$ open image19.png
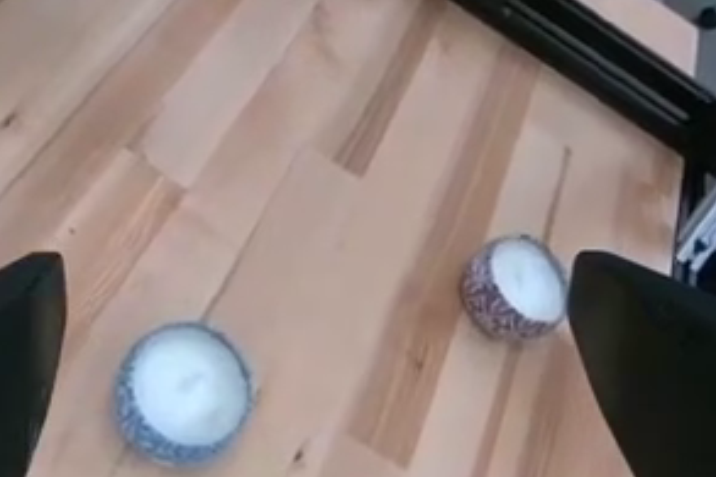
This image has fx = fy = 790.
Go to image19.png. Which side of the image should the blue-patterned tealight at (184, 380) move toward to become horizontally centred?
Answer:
right
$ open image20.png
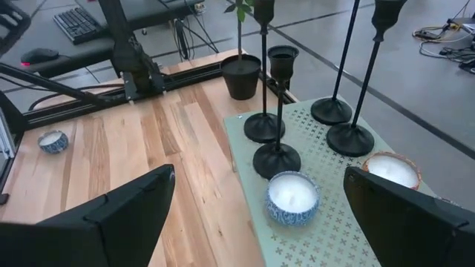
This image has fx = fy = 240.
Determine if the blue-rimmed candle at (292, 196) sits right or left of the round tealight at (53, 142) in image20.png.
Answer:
right
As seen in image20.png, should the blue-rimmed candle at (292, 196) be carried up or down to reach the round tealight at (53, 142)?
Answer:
up
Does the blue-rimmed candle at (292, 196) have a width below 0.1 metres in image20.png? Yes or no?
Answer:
Yes
